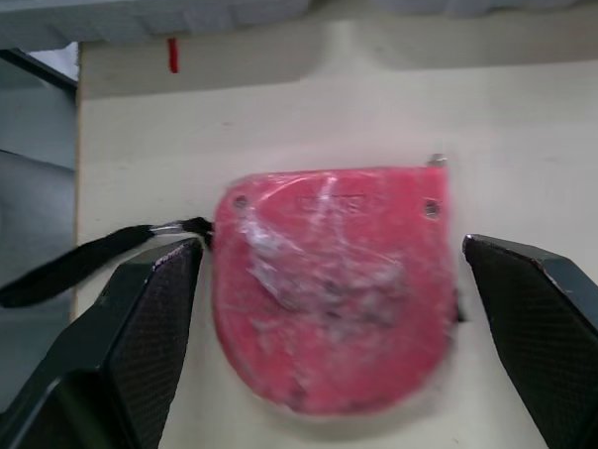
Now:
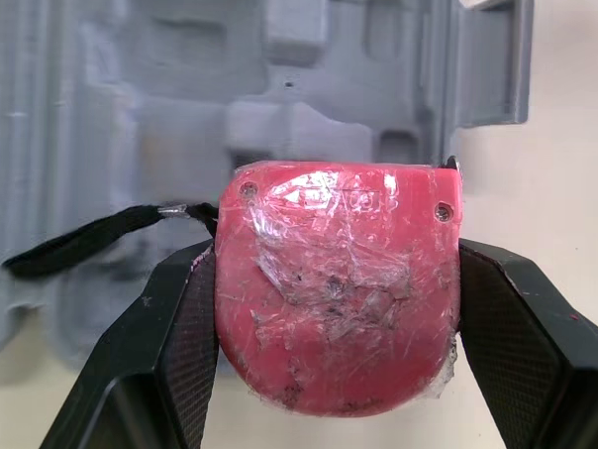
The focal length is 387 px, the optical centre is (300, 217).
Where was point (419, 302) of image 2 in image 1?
moved
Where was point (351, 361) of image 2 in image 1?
moved
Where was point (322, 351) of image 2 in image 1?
moved
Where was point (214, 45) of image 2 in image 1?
out of view
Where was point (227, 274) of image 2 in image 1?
moved
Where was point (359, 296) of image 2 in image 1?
moved
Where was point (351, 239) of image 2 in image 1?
moved
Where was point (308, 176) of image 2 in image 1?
moved
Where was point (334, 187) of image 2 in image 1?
moved
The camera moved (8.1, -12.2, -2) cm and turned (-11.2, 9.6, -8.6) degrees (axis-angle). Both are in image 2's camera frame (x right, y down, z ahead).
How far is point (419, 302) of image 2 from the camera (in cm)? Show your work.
Same point in image 1: it moved, so can't triangulate
Depth by eye ~ 8.2 cm
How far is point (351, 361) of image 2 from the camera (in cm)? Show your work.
Same point in image 1: it moved, so can't triangulate
Depth by eye ~ 8.1 cm
